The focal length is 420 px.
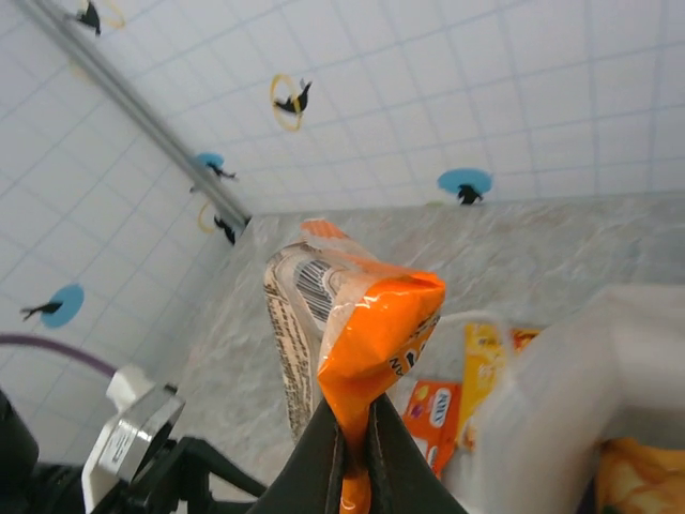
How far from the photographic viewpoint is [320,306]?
0.098m

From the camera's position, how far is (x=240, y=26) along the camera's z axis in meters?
0.593

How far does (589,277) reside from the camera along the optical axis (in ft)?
1.676

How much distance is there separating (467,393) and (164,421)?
1.106 ft

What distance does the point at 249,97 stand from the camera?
70.3 cm

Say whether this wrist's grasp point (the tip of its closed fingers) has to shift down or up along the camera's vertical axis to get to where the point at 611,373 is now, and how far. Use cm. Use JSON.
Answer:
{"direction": "down", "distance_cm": 4.5}

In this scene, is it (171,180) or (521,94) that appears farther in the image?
(171,180)

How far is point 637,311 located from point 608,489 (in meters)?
0.154

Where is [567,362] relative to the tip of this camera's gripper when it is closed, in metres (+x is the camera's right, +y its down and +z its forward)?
(0.136, 0.031, 0.164)

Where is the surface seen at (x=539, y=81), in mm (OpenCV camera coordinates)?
(232, -211, 499)

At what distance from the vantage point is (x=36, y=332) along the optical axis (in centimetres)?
70.4

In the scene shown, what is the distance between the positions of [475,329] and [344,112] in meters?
0.381

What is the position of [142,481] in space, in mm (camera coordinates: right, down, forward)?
(-135, 149, 276)

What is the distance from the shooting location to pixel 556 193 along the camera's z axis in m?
0.626

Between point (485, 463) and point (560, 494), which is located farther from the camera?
point (560, 494)

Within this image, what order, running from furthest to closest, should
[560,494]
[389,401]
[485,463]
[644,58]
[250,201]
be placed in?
[250,201]
[644,58]
[560,494]
[485,463]
[389,401]

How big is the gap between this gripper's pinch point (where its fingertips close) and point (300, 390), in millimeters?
30

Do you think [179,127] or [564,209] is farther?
[179,127]

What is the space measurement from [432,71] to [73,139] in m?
0.635

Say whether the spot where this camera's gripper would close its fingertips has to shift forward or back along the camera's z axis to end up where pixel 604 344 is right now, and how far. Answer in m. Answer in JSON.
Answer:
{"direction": "forward", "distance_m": 0.160}

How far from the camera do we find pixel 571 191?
61.2 centimetres

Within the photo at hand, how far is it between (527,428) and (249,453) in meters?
0.451

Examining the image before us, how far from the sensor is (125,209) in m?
0.821

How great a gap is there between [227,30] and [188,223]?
45.3 centimetres

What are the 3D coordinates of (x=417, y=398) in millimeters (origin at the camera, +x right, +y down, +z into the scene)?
(84, 167, 494)

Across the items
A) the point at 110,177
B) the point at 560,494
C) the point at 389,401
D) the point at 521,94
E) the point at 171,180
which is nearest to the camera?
the point at 389,401

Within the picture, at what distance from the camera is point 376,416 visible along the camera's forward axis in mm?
78
